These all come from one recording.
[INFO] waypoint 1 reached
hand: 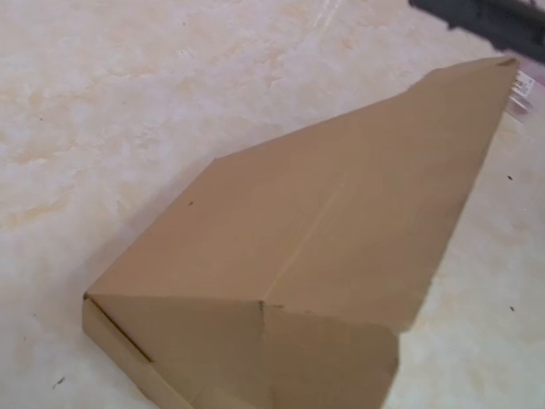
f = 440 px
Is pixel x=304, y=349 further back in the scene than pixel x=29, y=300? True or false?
False.
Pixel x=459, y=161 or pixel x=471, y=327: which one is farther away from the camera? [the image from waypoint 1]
Pixel x=471, y=327.
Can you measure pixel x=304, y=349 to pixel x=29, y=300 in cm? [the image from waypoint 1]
22.9 centimeters.
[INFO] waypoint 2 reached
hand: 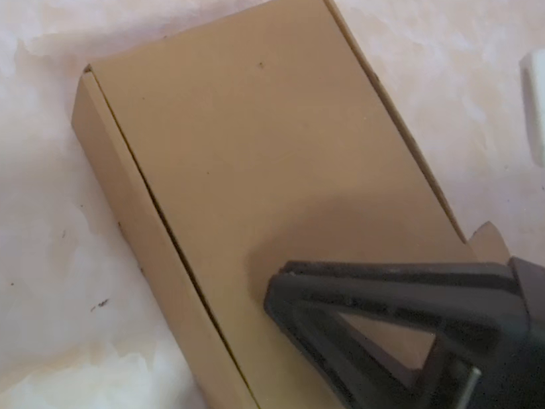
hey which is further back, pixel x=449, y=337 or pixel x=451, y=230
Pixel x=451, y=230.
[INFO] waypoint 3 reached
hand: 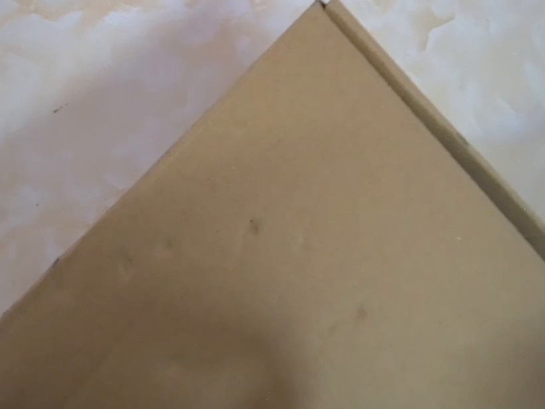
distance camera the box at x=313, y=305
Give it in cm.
12.2 centimeters.
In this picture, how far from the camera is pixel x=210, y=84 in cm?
17.4 centimeters.
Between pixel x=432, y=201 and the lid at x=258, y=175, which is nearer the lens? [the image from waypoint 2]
The lid at x=258, y=175.
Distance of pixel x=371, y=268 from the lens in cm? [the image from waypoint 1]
14.7 centimeters.
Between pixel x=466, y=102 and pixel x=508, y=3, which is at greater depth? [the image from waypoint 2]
Pixel x=508, y=3.
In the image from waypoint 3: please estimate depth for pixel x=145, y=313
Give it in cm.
10.4 centimeters.
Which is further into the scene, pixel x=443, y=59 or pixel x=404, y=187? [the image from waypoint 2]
Pixel x=443, y=59.
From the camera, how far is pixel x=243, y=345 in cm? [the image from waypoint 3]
11.3 centimeters.
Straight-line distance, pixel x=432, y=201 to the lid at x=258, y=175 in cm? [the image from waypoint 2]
9.8 centimeters.
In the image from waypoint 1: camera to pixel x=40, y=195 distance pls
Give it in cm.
32.8 centimeters.
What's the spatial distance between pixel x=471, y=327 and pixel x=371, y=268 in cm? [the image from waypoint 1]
31.8 centimeters.
